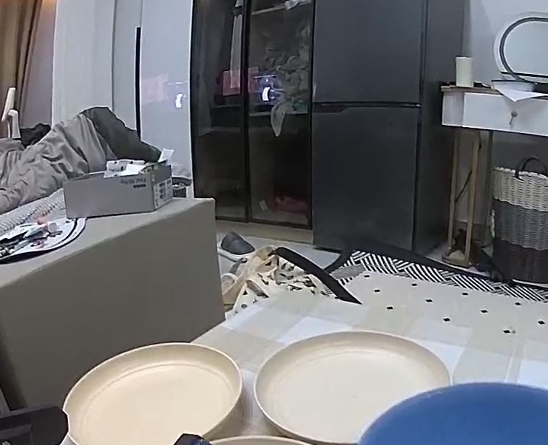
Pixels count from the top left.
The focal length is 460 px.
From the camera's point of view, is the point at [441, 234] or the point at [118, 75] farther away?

The point at [118, 75] is further away.

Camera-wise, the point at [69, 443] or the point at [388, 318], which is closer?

The point at [69, 443] is closer.

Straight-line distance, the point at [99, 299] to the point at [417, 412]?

approx 18.9 inches

